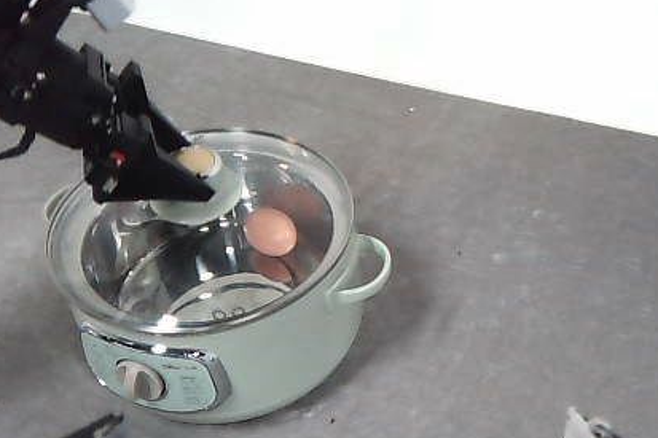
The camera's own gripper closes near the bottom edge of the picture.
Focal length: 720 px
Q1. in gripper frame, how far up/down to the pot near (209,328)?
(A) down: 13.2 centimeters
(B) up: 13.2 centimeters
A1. A

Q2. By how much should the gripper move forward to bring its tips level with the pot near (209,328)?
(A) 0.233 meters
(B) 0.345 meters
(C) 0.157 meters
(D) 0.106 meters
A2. B

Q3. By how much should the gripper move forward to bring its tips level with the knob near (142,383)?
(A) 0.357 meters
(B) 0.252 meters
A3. A

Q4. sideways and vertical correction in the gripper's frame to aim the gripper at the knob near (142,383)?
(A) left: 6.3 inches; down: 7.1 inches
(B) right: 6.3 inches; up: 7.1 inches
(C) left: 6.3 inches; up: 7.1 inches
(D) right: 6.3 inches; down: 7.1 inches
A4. A

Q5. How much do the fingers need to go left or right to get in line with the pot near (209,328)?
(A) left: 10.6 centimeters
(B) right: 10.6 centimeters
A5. A

